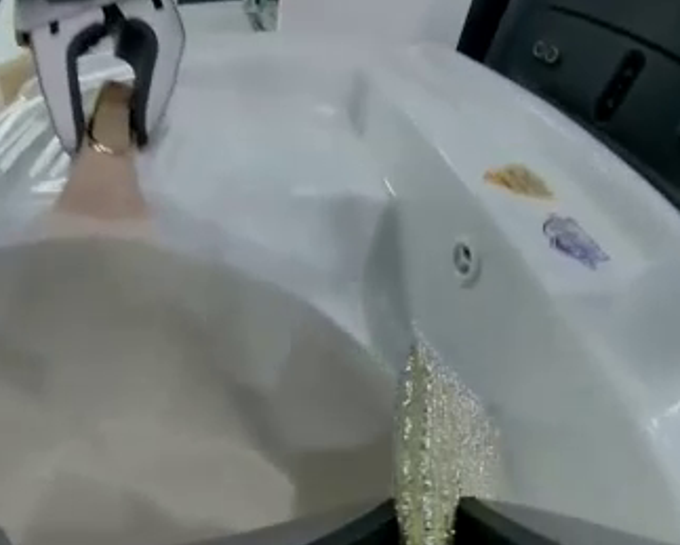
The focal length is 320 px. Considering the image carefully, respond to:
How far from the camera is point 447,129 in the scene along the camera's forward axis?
0.721 ft

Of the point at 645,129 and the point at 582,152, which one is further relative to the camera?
the point at 645,129

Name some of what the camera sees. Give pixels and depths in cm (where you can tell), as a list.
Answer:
- pan [68, 400]
- scrubber [428, 487]: 7.9 cm

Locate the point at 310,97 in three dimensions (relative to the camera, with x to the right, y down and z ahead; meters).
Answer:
(-0.037, -0.186, 0.343)

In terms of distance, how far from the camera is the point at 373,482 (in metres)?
0.175

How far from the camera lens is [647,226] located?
0.429 feet

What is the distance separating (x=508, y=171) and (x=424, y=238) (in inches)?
2.74

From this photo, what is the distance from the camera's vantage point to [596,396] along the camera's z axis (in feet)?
0.269

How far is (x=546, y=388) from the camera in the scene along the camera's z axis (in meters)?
0.104

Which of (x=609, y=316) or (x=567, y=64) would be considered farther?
(x=567, y=64)

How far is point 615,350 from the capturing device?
86 mm

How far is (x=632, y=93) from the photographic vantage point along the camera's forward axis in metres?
0.237

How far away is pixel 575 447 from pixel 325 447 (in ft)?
0.500

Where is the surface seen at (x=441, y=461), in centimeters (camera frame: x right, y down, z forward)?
(2.9, 5.8, 8.3)

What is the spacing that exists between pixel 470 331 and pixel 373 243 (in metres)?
0.126

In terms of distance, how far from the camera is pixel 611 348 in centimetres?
8.8

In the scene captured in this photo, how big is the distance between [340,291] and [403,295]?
0.059 meters
